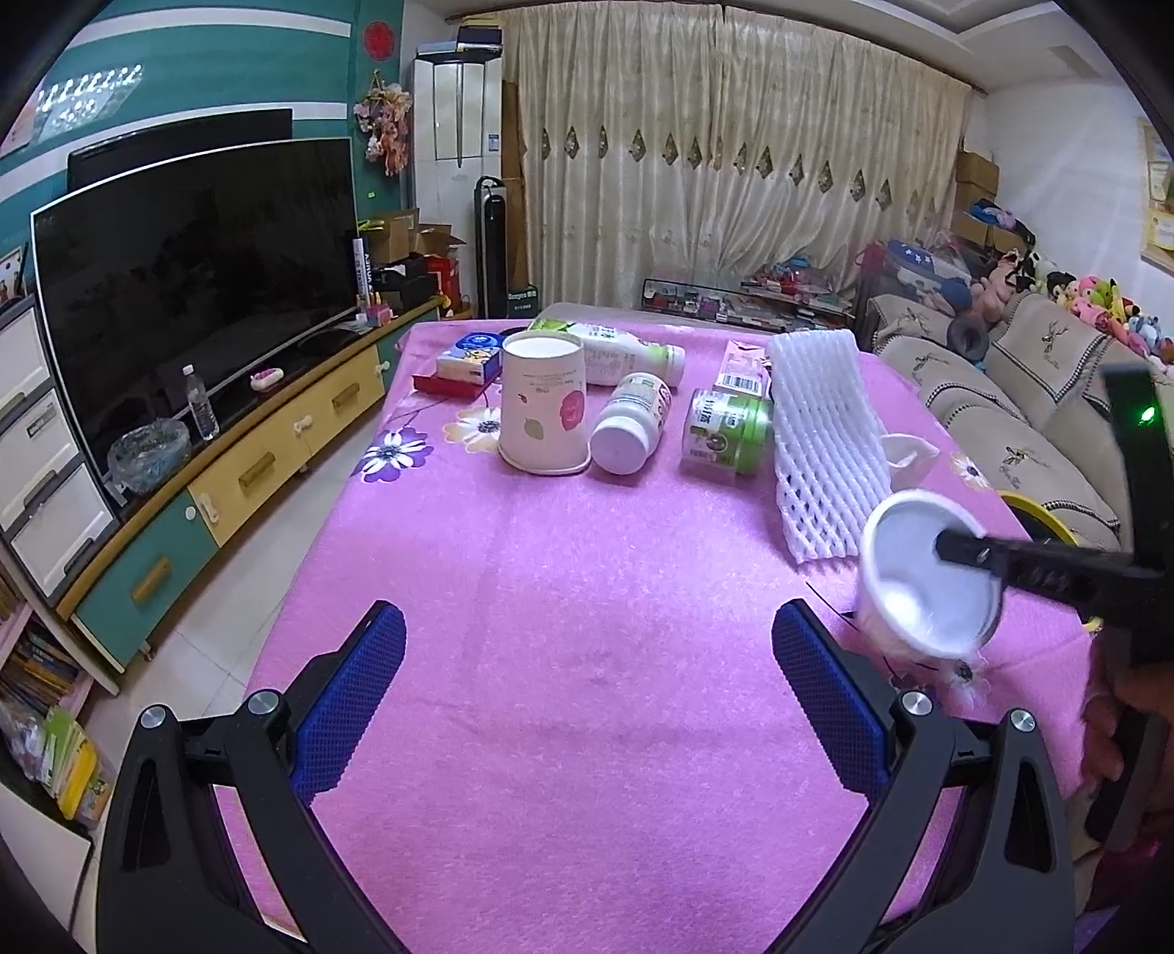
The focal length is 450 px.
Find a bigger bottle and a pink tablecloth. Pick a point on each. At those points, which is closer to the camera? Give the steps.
Bigger bottle: at (617, 353), depth: about 39.1 cm
Pink tablecloth: at (573, 624), depth: about 21.0 cm
Depths: 21.0 < 39.1
Answer: pink tablecloth
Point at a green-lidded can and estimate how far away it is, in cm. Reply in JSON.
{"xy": [727, 434], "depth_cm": 29.5}
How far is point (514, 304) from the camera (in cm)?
251.1
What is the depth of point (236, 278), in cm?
110.0
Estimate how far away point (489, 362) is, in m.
0.399
